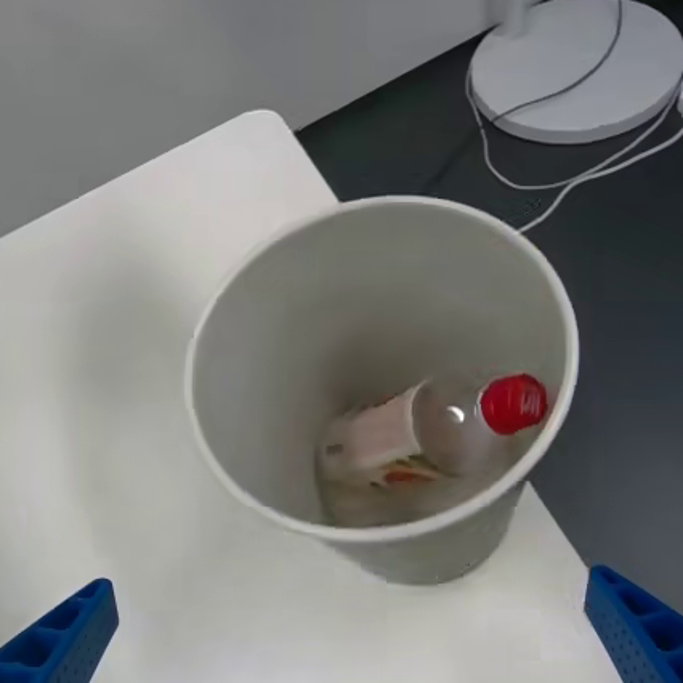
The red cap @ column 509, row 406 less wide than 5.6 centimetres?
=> Yes
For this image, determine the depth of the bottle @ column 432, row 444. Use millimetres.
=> Around 405 millimetres.
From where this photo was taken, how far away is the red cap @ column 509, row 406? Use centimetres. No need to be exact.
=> About 35 centimetres from the camera.
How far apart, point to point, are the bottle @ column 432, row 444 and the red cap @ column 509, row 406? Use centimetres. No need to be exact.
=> Close to 7 centimetres.
